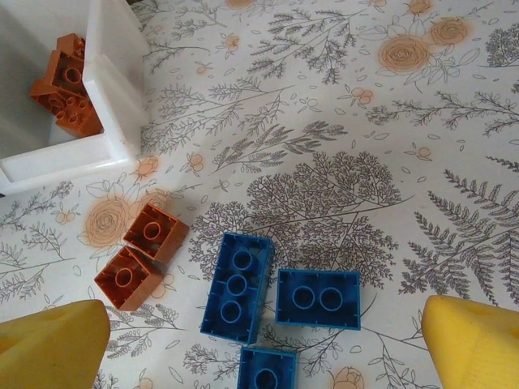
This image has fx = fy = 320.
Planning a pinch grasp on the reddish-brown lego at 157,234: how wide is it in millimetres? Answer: 37mm.
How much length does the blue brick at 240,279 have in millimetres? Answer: 62mm.
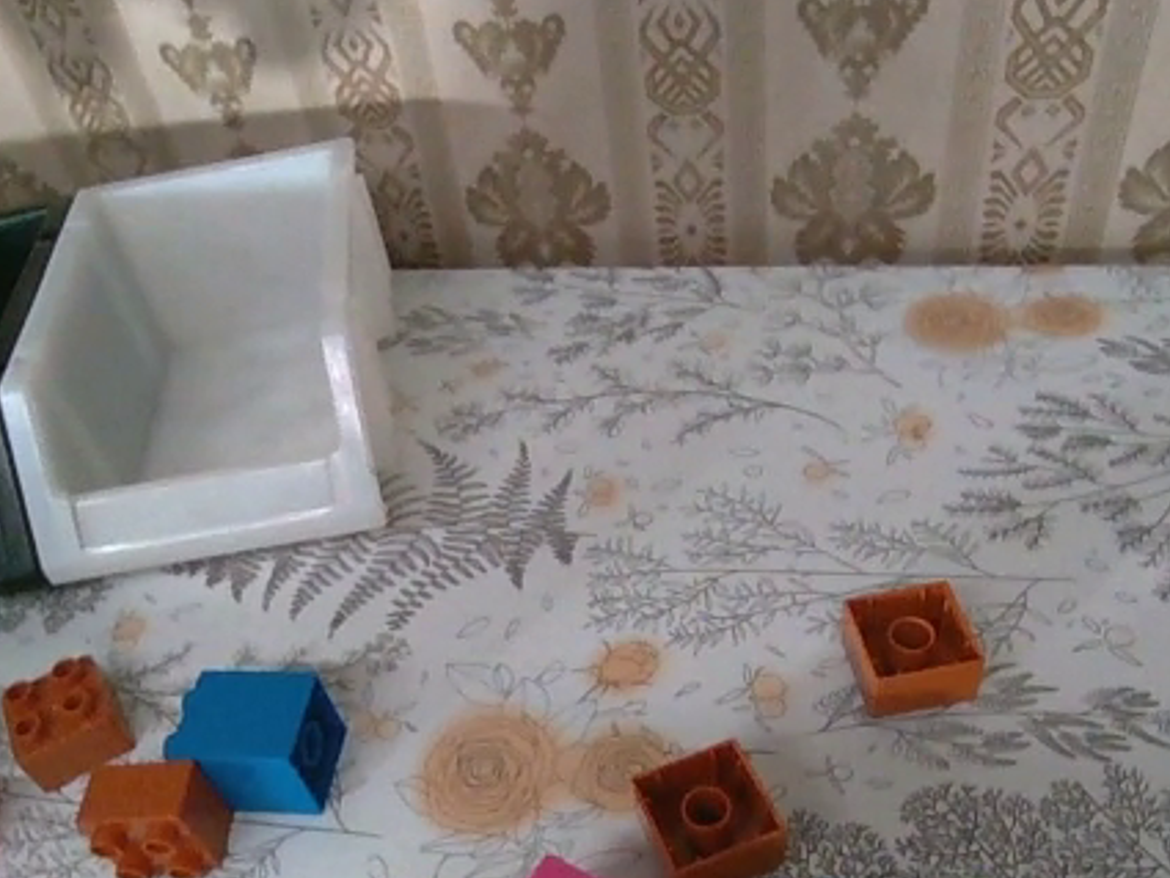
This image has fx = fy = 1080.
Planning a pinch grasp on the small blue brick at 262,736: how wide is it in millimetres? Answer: 52mm.
